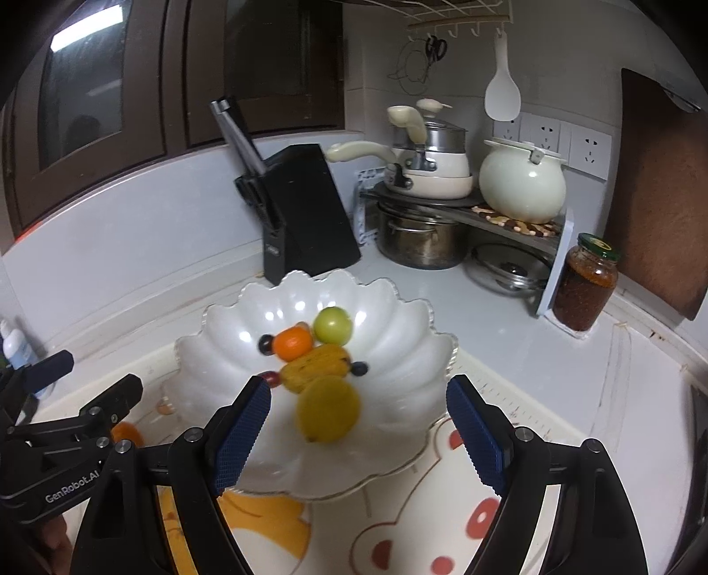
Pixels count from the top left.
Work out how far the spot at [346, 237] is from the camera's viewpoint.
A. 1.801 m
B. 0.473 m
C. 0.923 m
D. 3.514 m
B
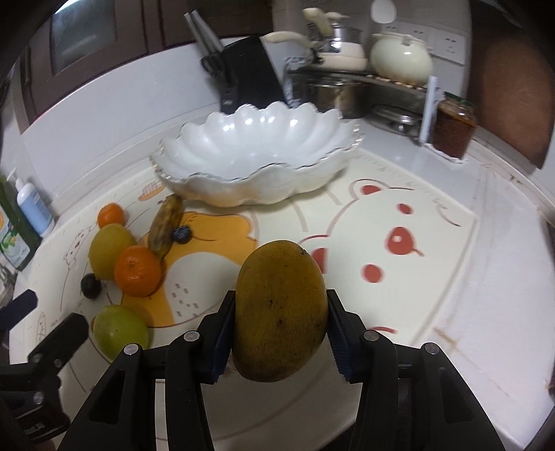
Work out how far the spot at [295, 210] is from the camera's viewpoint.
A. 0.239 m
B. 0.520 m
A
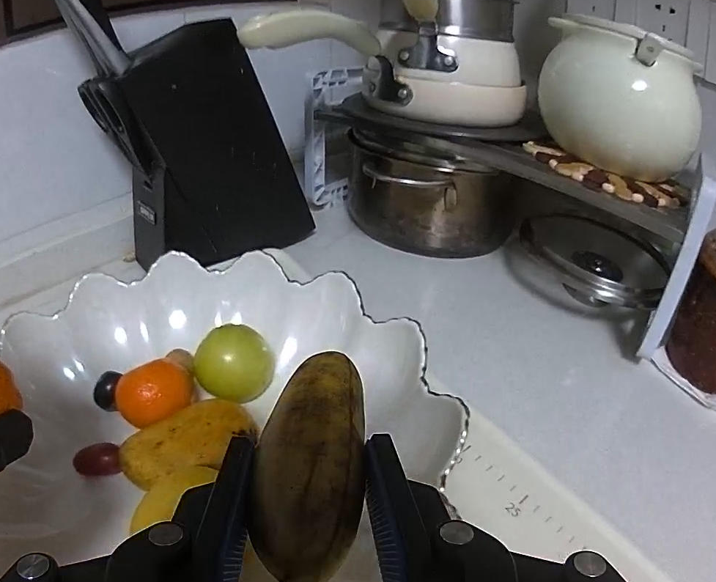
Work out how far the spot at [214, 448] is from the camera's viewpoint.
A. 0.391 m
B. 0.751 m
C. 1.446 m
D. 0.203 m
D
